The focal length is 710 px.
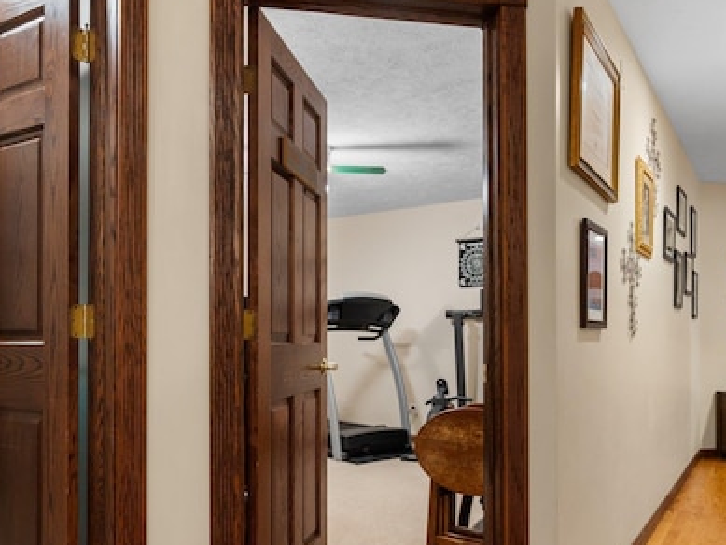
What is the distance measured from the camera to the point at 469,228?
677 cm

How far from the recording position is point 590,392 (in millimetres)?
2507

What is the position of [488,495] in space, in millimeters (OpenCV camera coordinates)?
(372, 666, 2079)

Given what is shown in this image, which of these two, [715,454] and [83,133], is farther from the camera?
[715,454]

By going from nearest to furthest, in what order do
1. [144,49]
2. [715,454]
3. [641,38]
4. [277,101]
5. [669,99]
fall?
[144,49] → [277,101] → [641,38] → [669,99] → [715,454]

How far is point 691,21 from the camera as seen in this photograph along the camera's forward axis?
316cm

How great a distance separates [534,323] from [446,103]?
2383 millimetres

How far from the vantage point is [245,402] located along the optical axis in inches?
78.2

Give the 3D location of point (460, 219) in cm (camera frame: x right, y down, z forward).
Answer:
(92, -49, 686)

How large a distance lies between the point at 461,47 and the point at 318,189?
118 cm

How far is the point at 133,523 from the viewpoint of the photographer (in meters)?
1.75

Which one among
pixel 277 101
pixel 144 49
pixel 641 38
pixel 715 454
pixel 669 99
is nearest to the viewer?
pixel 144 49

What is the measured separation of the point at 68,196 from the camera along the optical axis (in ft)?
5.97

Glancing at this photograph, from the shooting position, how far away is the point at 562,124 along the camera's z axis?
228 cm

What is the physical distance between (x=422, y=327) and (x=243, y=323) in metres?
5.15

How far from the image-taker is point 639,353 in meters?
3.43

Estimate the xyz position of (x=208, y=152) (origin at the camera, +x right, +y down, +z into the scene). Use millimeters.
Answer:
(-407, -311, 1903)

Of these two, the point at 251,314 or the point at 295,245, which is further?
the point at 295,245

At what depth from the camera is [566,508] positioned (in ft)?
7.19

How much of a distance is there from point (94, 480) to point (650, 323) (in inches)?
117

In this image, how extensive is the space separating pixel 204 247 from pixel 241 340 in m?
0.27

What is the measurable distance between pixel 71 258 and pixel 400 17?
3.84 ft

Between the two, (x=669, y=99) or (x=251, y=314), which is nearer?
(x=251, y=314)
